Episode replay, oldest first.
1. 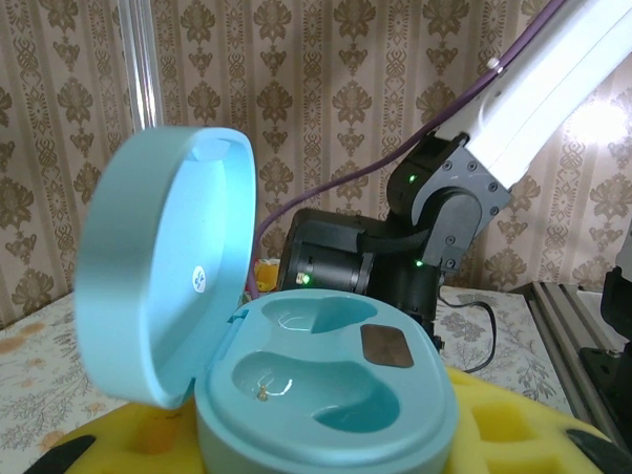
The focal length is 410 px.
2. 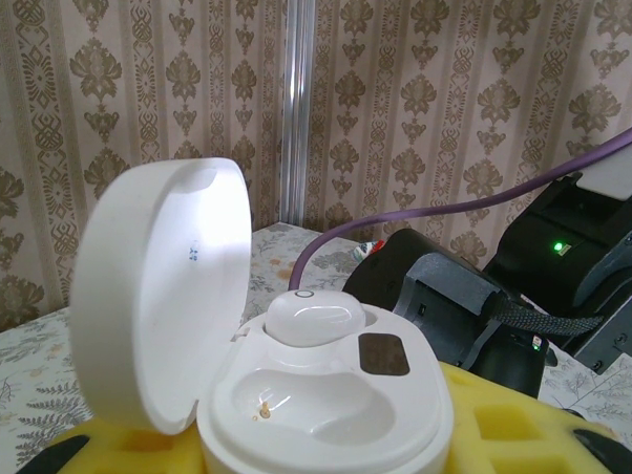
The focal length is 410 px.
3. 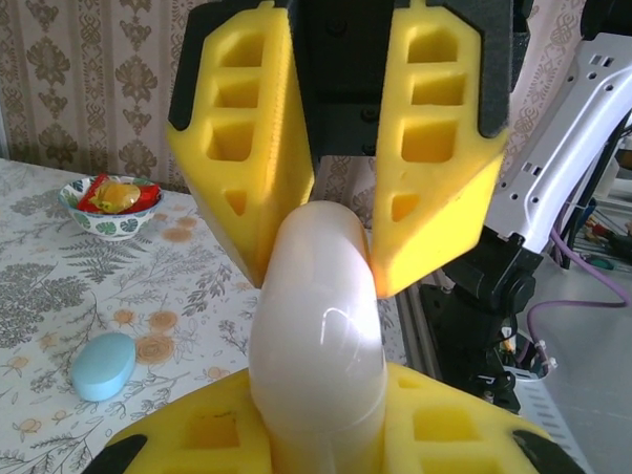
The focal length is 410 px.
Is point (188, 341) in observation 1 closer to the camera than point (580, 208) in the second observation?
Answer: yes
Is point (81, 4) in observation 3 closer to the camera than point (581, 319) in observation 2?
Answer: no
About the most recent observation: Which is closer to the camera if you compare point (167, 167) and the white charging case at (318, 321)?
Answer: white charging case at (318, 321)
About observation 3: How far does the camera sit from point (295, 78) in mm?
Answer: 110
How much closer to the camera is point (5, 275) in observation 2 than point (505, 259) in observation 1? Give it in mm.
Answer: 221
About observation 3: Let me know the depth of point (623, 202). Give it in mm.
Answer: 1114
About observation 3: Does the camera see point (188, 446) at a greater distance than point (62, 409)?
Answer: no
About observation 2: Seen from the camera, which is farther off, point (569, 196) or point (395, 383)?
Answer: point (569, 196)
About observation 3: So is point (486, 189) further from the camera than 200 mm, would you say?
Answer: no
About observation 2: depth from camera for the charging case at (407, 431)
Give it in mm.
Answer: 53
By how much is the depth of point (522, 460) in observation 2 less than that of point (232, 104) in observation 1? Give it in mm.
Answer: 698
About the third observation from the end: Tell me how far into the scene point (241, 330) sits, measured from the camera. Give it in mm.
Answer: 76
